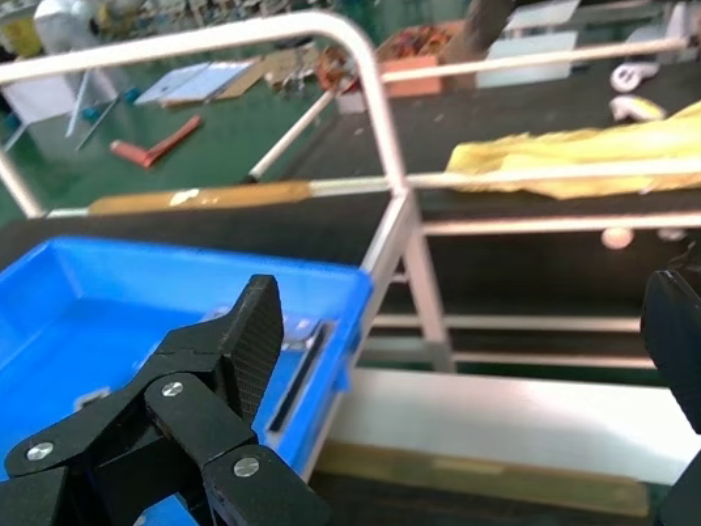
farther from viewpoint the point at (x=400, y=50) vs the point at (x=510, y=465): The point at (x=400, y=50).
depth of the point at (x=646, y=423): 2.2 feet.
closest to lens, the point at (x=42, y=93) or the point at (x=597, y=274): The point at (x=597, y=274).
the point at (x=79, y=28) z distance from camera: 16.1 feet.
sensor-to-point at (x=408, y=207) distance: 2.5 feet.
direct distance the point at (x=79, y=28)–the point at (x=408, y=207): 16.6 feet.
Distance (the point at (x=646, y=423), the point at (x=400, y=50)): 4.7 feet.
